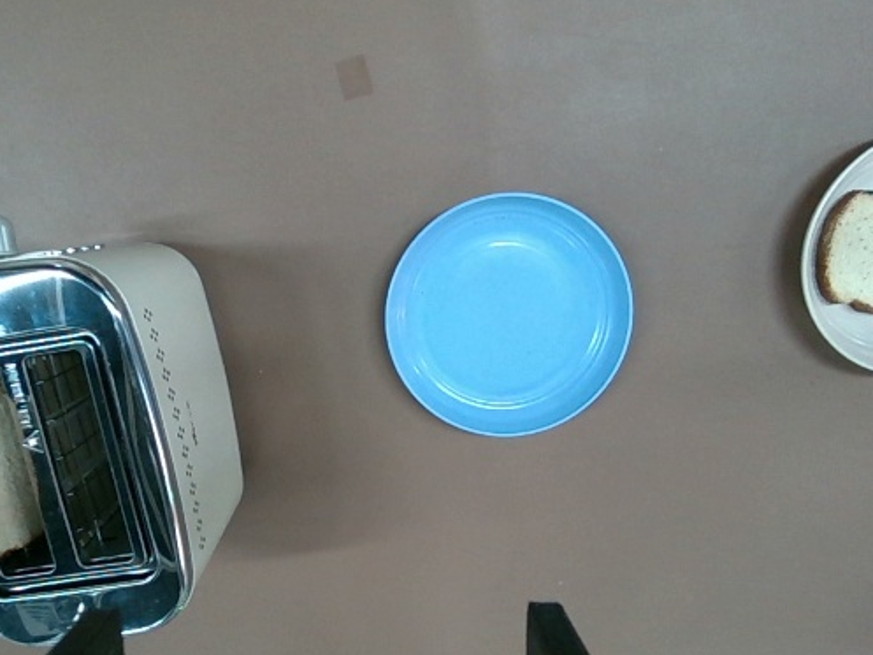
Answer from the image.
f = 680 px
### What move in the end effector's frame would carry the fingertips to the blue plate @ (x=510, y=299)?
right: 12.3 cm, up: 7.7 cm, forward: 40.4 cm

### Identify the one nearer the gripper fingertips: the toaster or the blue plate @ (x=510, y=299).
toaster

